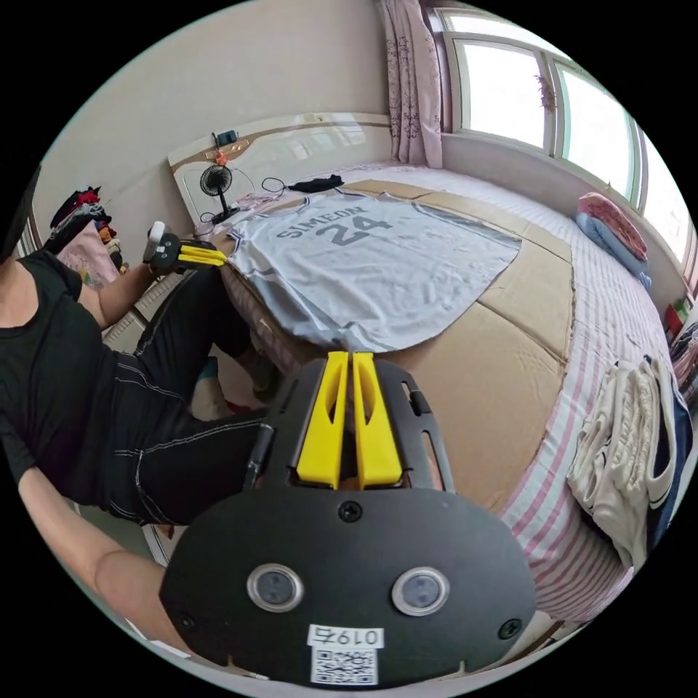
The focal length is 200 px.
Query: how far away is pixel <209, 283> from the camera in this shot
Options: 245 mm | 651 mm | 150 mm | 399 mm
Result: 651 mm
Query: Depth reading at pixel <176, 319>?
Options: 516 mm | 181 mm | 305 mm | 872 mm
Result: 516 mm
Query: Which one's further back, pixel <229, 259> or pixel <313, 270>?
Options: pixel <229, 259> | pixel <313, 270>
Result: pixel <229, 259>
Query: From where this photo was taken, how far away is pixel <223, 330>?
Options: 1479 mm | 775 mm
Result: 775 mm
